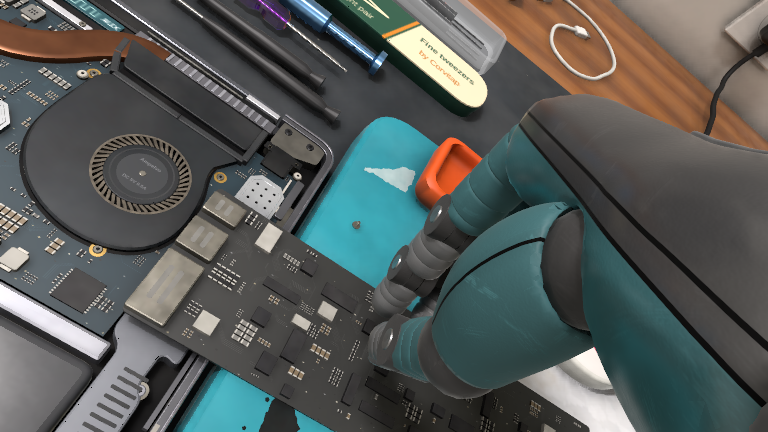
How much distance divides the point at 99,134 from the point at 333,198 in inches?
3.94

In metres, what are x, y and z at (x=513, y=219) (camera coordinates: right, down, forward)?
(0.025, 0.001, 0.096)

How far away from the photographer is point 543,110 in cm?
12.2

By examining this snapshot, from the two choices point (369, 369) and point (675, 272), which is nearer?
point (675, 272)

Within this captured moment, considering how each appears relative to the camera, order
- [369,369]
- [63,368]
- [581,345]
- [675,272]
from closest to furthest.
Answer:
[675,272] < [581,345] < [63,368] < [369,369]

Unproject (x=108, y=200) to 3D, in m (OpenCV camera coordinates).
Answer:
(-0.105, -0.006, 0.190)

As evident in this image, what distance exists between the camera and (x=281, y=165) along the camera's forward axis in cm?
23.7

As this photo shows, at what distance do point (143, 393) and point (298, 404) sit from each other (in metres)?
0.053

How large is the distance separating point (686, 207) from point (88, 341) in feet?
0.578

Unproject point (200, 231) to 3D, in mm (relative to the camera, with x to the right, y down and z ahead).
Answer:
(-70, 6, 191)

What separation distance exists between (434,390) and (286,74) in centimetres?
18.0

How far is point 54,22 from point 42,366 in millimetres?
148

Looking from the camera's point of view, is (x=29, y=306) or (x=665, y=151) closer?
(x=665, y=151)

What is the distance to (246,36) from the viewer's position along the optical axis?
11.03 inches

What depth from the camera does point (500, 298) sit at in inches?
3.64

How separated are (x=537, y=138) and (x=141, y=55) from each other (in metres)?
0.190

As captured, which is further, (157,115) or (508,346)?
(157,115)

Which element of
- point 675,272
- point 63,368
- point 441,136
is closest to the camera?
point 675,272

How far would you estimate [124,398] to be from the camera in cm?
16.3

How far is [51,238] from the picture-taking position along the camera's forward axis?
177 mm

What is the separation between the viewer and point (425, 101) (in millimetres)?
339

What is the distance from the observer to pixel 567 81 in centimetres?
46.2

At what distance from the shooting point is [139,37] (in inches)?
9.05
